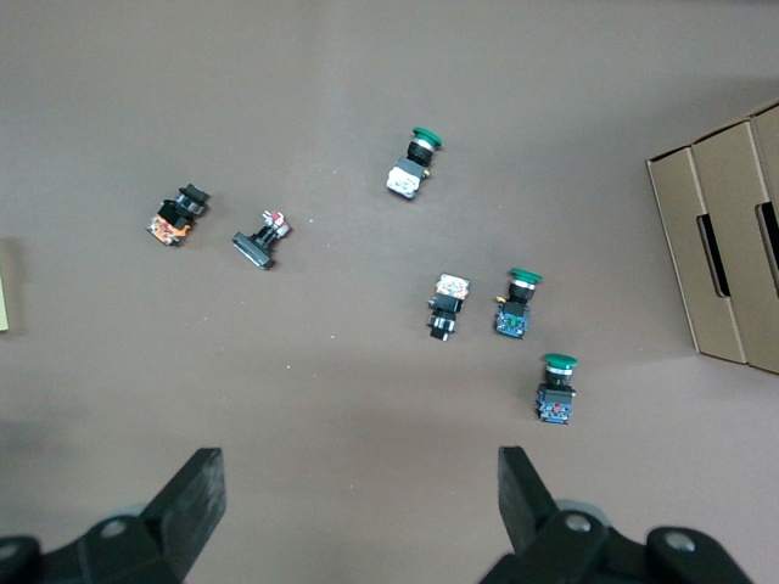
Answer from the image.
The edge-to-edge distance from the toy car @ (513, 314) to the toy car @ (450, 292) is 37 millimeters.
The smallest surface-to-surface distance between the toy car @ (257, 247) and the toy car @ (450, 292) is 188 millimeters.
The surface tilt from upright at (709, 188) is 2 deg.
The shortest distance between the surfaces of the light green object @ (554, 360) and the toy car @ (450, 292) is 107 millimeters.
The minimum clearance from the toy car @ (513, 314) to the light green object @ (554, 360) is 36 millimeters.
